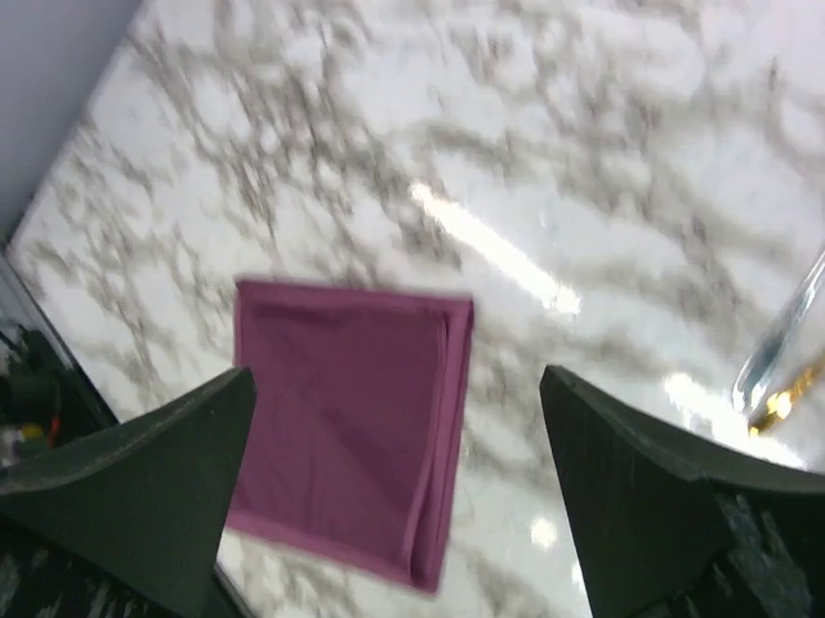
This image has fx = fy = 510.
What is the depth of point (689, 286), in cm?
35.9
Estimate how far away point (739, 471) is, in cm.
7.3
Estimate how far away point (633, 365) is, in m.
0.37
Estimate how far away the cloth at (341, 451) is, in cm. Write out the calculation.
True span: about 23.7 cm
Edges: (333, 557), (355, 292)
Apparent span = sqrt((355 - 333)^2 + (557 - 292)^2) = 266 px
Distance = focal length * true span / apparent span = 510 * 23.7 / 266 = 45.4 cm
